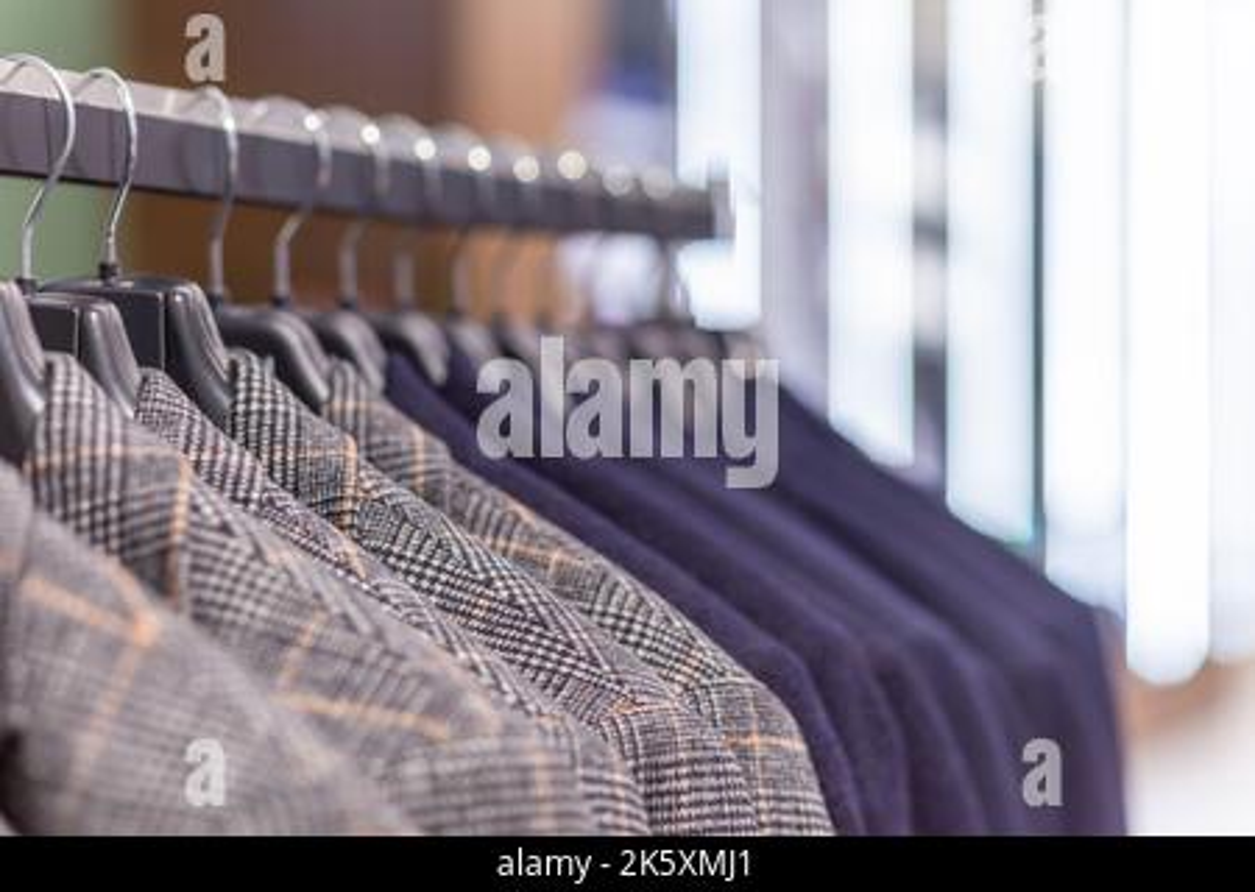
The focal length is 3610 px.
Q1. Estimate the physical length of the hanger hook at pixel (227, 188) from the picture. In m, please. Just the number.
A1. 0.10

